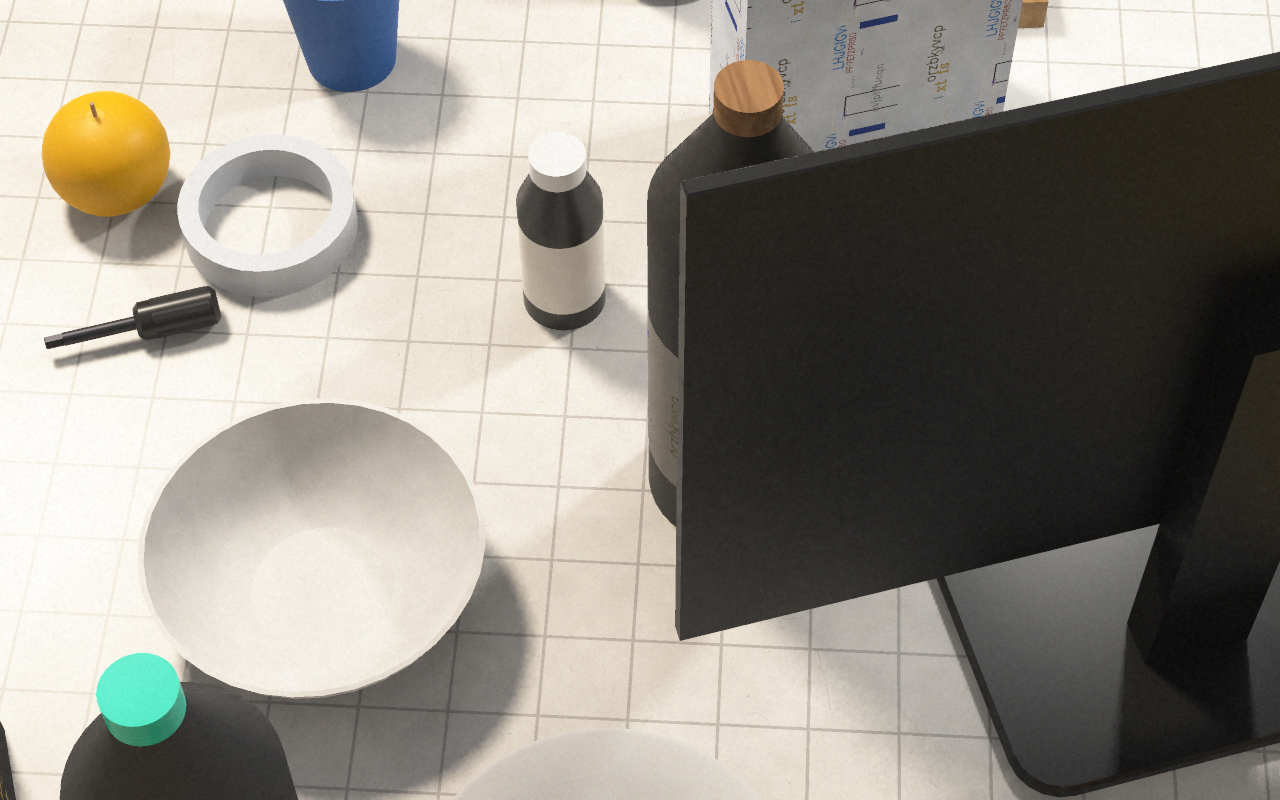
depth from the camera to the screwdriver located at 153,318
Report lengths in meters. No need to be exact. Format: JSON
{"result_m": 1.3}

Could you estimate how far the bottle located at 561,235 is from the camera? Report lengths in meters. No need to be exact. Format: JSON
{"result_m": 1.3}

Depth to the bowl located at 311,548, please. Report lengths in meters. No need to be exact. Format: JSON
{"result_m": 1.3}

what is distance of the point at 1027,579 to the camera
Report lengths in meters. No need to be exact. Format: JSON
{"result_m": 1.2}

